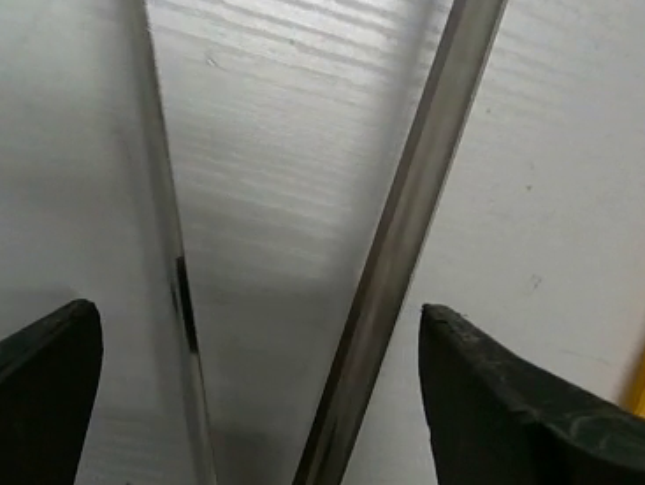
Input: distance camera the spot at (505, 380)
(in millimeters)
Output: 100 millimeters
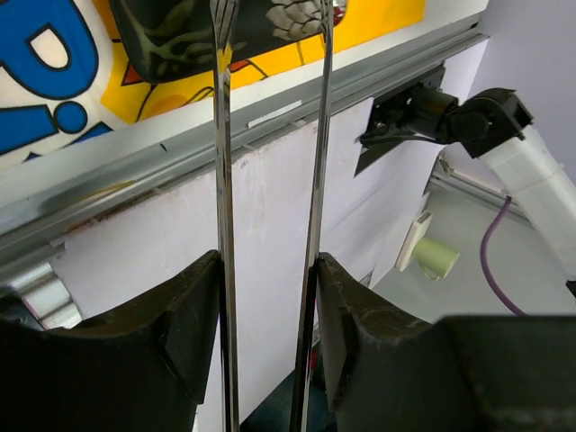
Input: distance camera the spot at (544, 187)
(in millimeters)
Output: 421 millimeters
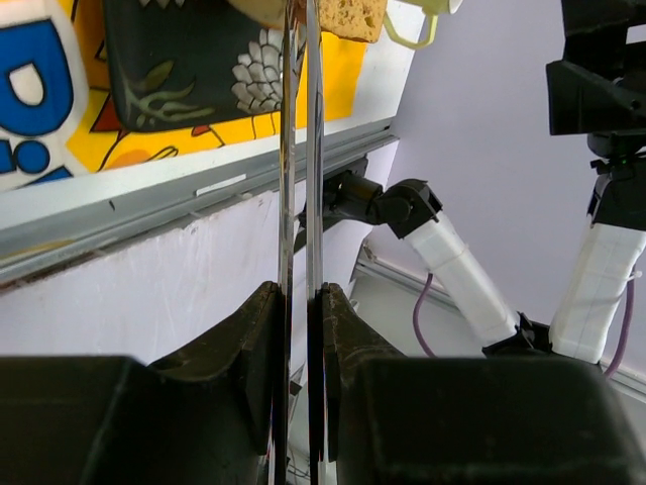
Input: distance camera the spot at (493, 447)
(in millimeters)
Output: 29 millimeters
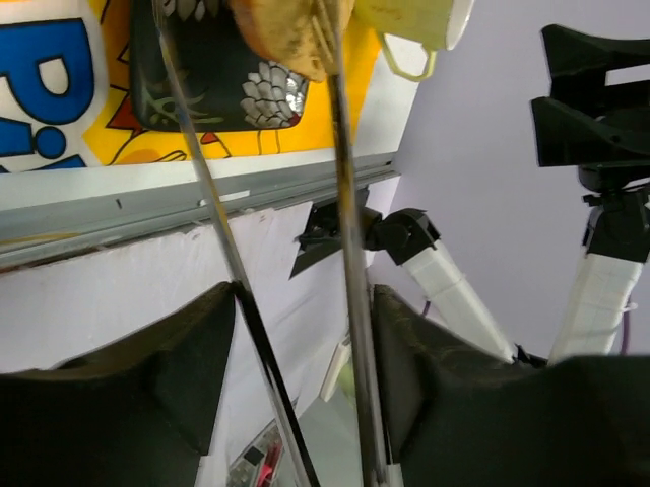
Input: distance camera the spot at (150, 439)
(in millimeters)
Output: 76 millimeters
